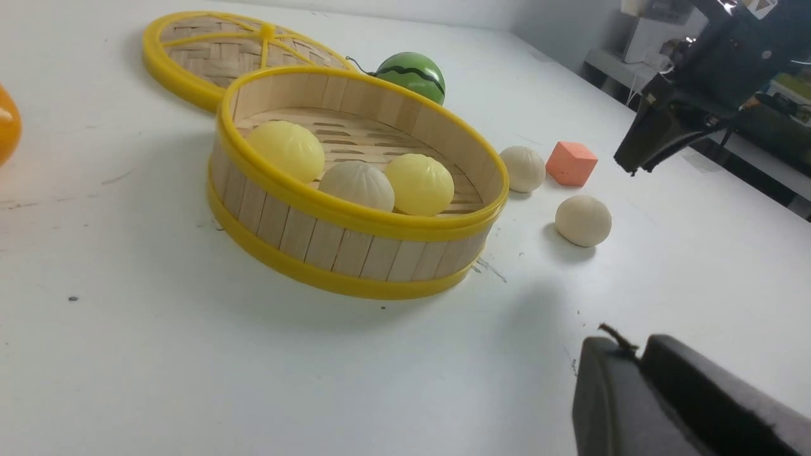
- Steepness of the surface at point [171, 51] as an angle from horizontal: 14 degrees
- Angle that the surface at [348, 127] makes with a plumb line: 88 degrees
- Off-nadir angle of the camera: 57 degrees
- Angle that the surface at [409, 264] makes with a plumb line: 2 degrees
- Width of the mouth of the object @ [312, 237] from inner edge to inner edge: 21.3 centimetres
